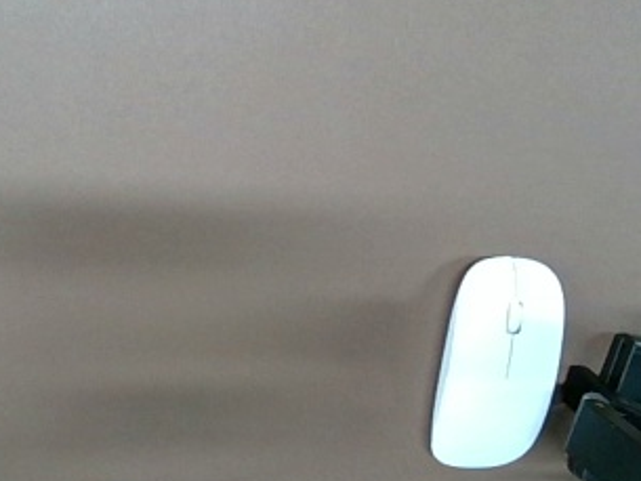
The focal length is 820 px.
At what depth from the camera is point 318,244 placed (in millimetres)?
390

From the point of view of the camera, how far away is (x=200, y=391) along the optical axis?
390 mm

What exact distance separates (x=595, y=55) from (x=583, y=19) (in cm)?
1.8

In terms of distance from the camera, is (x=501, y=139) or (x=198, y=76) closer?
(x=198, y=76)

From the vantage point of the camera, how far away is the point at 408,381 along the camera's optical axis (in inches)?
16.48

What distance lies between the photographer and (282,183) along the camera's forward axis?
379 mm

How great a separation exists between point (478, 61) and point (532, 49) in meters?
0.027

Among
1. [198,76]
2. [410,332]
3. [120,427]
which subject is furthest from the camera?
[410,332]

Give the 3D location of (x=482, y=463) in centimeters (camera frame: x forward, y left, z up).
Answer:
(42.7, -8.3, -11.6)

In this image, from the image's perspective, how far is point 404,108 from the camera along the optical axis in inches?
15.22

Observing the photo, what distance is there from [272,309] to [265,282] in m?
0.014

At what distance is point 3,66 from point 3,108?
0.057 ft

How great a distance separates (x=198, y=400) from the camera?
39.1cm

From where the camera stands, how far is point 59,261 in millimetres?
359

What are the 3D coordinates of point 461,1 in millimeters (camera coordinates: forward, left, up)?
(383, -61, 105)

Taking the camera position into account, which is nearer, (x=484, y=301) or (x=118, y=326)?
(x=118, y=326)

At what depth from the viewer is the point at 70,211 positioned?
35.5 centimetres

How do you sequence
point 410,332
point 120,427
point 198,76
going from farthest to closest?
point 410,332
point 120,427
point 198,76

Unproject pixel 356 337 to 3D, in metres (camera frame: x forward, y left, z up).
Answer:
(0.406, -0.017, -0.048)

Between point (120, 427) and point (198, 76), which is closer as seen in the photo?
point (198, 76)

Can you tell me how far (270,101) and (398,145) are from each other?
0.064m

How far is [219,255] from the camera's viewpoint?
37.8cm

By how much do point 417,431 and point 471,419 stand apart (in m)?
0.030
